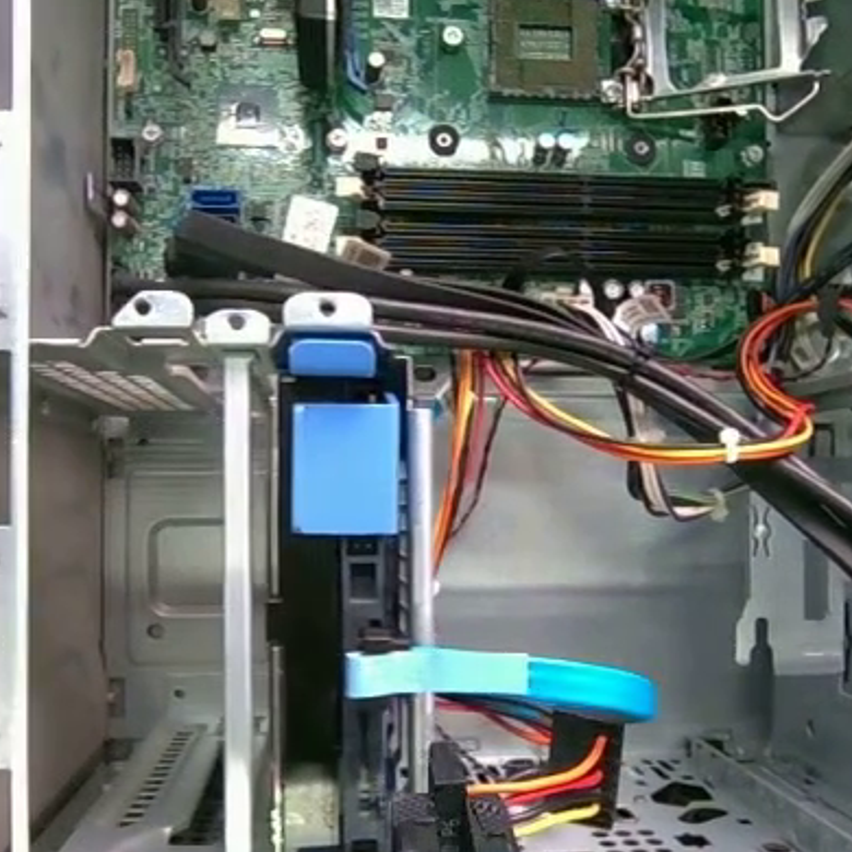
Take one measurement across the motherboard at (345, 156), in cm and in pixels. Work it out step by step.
Physical size ~ 24.2 cm
Edge pixels: (110, 156), (767, 156)
Apparent size = 767 - 110 = 657 px
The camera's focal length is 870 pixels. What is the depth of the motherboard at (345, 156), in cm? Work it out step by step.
Distance from the camera = focal length * physical size / apparent size = 870 * 24.2 / 657 = 32.0 cm
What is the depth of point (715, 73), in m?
0.311
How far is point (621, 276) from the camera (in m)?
0.317
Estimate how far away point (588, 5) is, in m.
0.320
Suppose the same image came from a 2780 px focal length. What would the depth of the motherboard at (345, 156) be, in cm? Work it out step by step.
Distance from the camera = focal length * physical size / apparent size = 2780 * 24.2 / 657 = 102.4 cm
